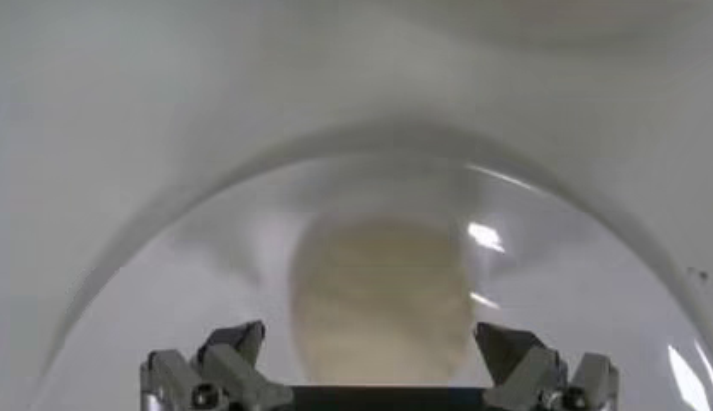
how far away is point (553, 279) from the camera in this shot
From where the picture was taken, point (553, 279) is about 26.3 cm away.
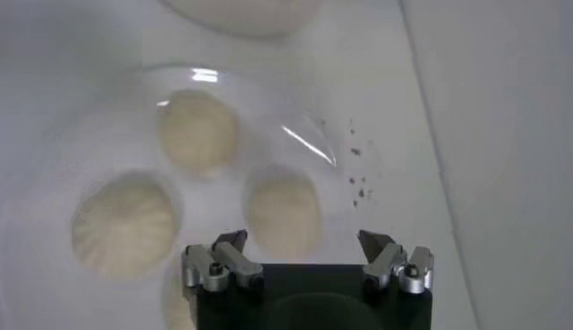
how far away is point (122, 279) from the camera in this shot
From where the picture was taken, point (122, 279) is about 25.9 cm away.
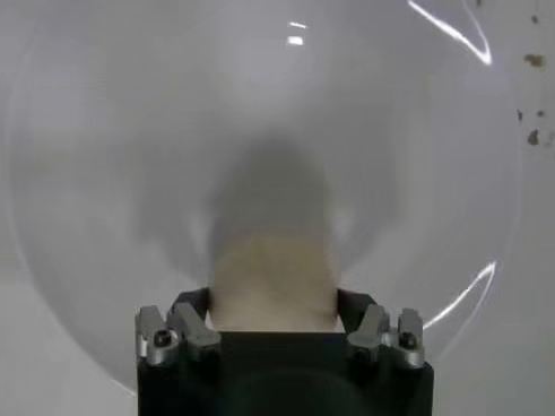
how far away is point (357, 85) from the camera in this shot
From where the picture was taken, point (357, 85) is about 25.4 cm away.
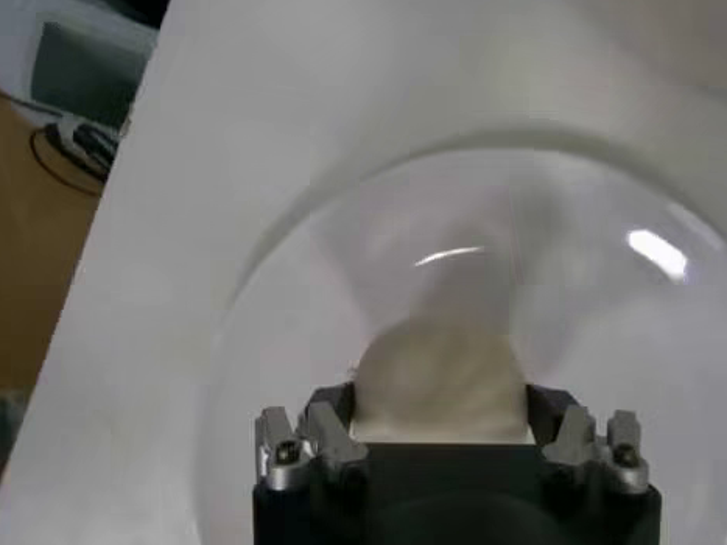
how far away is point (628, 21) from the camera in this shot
From where the picture was taken, point (628, 21) is about 27.1 cm away.
